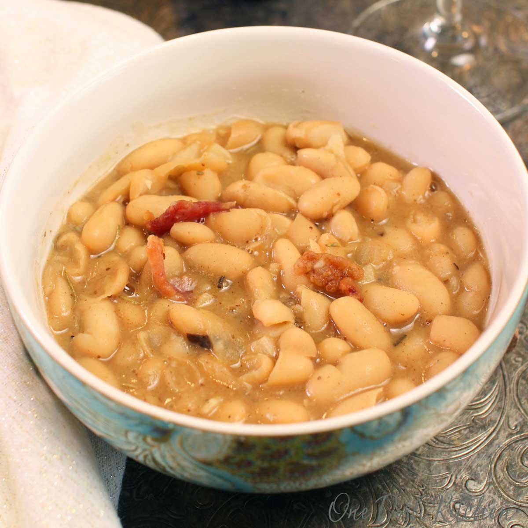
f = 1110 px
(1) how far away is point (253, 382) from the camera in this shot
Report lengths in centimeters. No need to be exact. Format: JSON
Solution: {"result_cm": 24}
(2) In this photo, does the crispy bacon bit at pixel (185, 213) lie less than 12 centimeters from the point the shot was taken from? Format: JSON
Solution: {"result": false}
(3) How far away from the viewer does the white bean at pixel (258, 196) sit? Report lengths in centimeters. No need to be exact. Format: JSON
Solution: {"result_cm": 28}
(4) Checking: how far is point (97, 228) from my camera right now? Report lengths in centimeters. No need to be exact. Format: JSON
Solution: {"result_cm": 27}
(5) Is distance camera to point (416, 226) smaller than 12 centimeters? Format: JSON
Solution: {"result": false}
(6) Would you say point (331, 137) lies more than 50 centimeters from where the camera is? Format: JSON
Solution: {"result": false}
